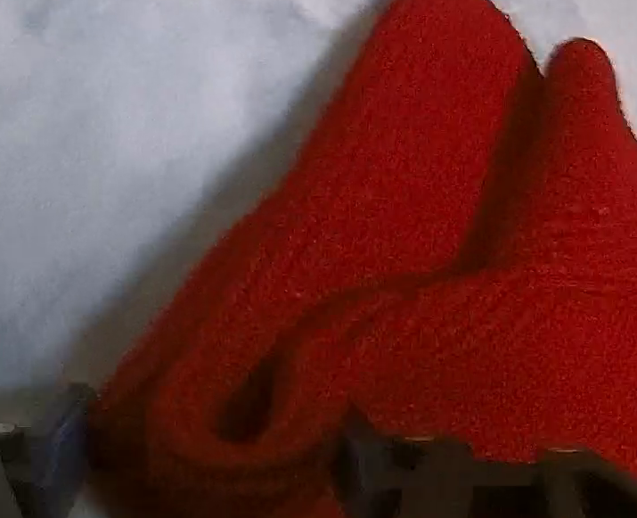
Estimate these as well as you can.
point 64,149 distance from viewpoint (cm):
16.8
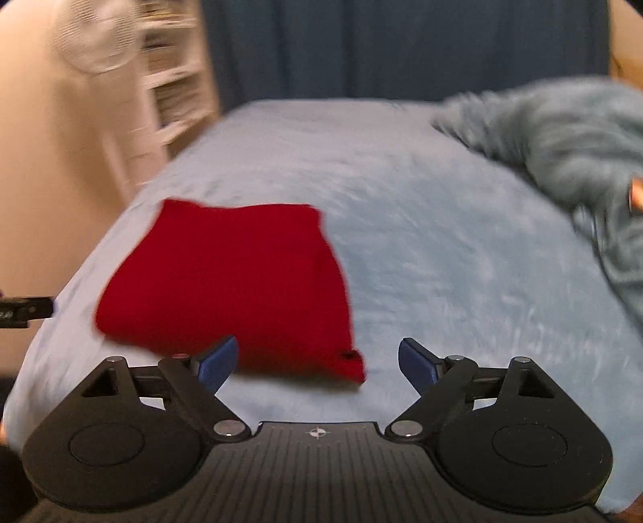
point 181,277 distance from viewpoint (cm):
31.5
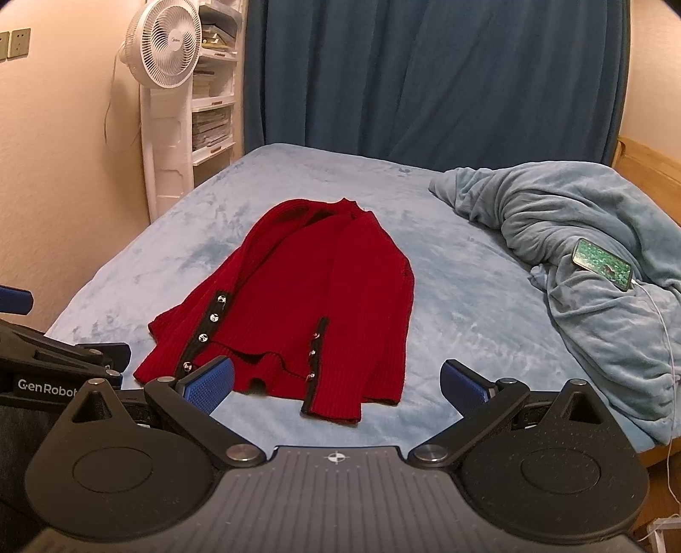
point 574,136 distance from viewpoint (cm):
125.0
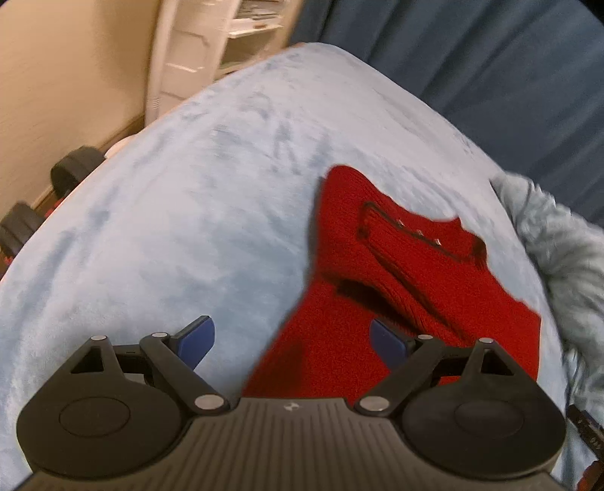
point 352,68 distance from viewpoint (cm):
81.6
